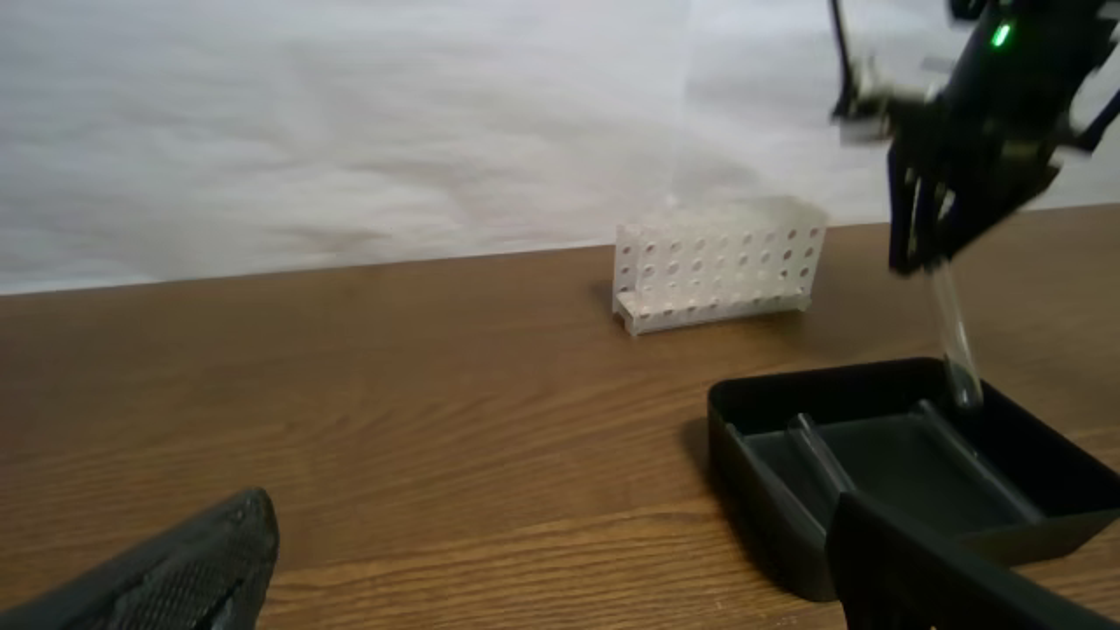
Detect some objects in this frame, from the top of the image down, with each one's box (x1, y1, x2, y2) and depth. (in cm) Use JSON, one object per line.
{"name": "white test tube rack", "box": [612, 198, 828, 336], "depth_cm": 47.7}
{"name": "black plastic tray", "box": [709, 359, 1120, 600], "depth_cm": 38.5}

